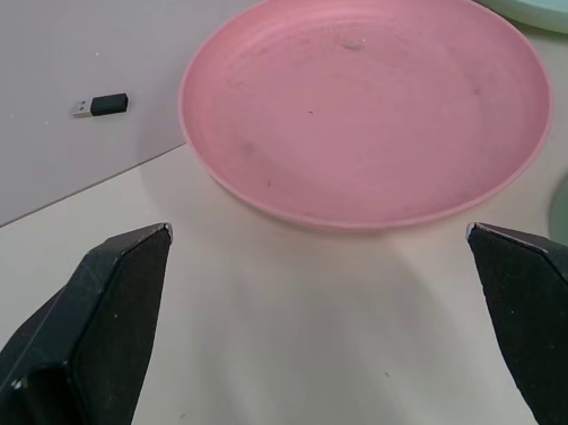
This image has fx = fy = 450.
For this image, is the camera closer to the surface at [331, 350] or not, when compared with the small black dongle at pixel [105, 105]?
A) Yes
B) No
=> A
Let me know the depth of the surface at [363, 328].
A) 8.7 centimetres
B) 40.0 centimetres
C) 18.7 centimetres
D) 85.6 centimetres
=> C
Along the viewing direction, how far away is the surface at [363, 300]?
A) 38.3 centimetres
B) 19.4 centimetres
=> B
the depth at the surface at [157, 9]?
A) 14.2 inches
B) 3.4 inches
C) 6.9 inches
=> A
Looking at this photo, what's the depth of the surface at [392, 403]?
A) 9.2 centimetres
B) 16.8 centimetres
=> B
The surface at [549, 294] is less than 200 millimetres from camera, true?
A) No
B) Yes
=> B
